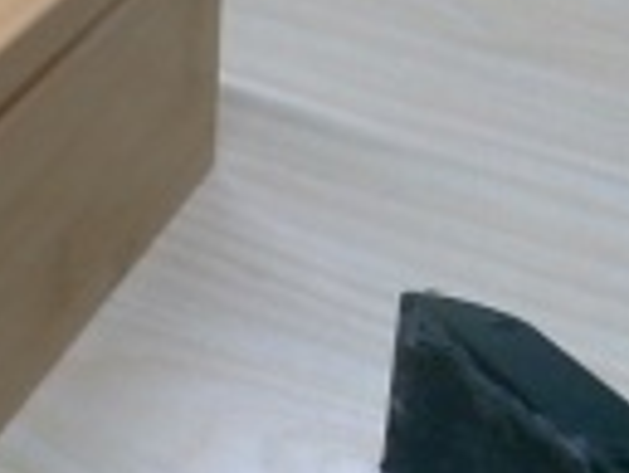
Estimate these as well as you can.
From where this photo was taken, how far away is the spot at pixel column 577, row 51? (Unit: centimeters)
33.2

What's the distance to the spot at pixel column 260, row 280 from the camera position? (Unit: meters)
0.257

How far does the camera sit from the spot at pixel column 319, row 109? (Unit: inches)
12.0

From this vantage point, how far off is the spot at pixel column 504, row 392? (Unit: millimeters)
85

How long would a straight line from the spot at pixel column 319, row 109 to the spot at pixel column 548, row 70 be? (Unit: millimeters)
67

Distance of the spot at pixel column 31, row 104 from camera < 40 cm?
yes

